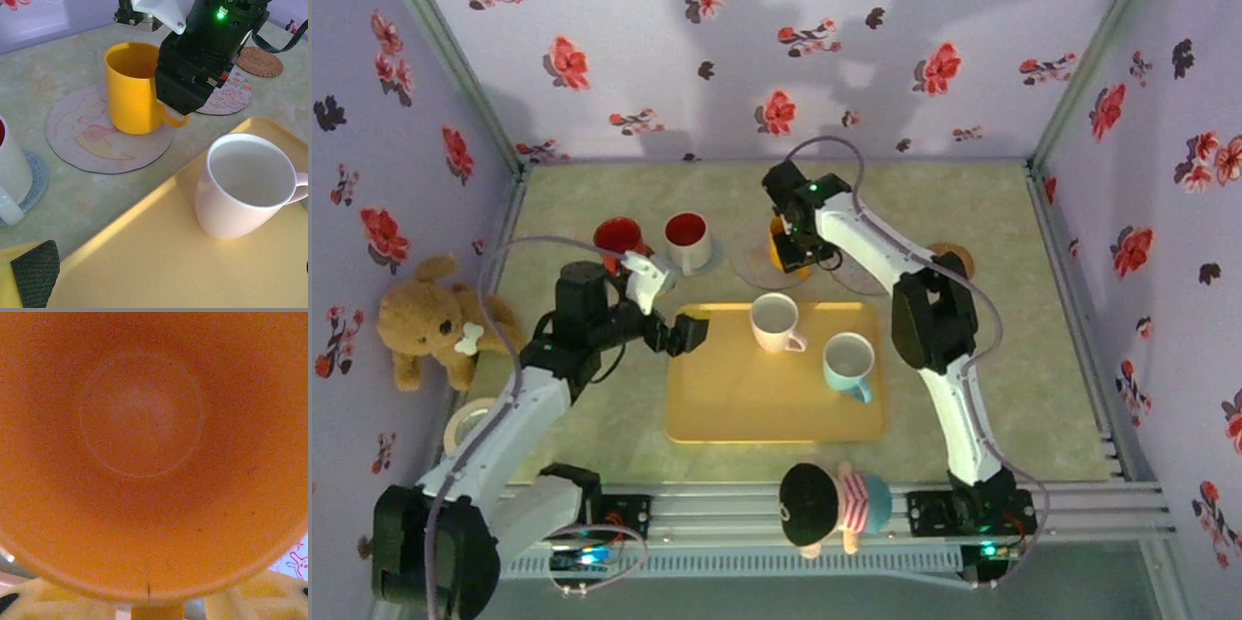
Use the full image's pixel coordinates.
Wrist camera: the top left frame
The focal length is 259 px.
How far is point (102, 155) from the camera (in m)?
0.335
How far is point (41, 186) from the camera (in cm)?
29.2
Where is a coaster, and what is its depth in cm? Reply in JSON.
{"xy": [81, 135], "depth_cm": 35.1}
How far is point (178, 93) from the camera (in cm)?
26.7
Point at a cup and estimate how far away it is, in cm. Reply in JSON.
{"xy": [129, 89], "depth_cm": 29.4}
